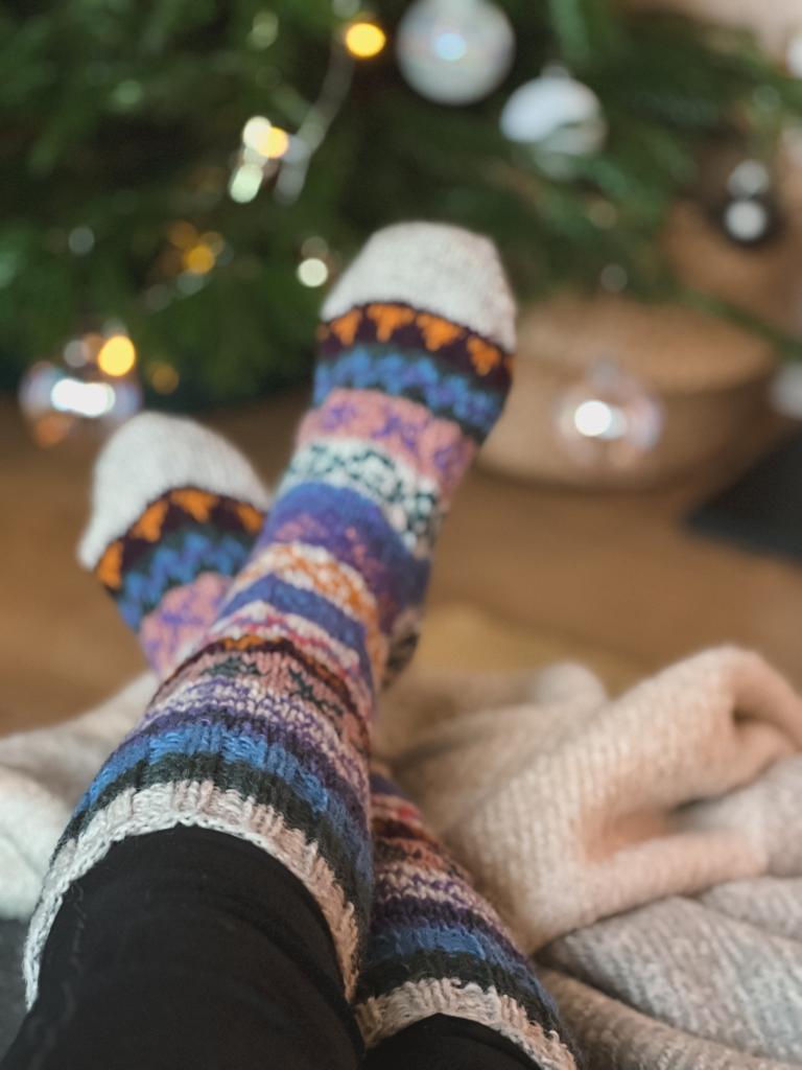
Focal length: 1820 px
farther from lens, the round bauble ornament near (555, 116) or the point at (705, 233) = the point at (705, 233)
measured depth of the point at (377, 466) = 1.04 metres
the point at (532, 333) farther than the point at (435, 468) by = 0.42 metres
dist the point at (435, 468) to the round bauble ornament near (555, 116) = 0.37 metres
